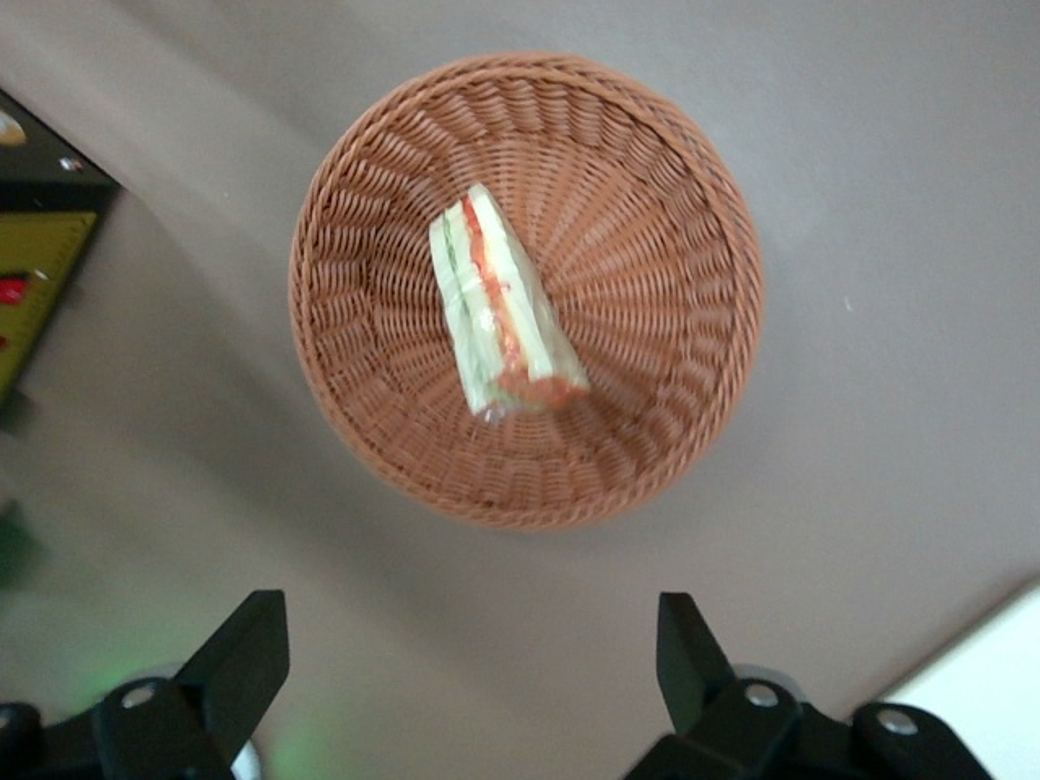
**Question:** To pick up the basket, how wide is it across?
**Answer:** Around 0.289 m.

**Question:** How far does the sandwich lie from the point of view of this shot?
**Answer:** Around 0.341 m.

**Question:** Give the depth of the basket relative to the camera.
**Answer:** Around 0.412 m.

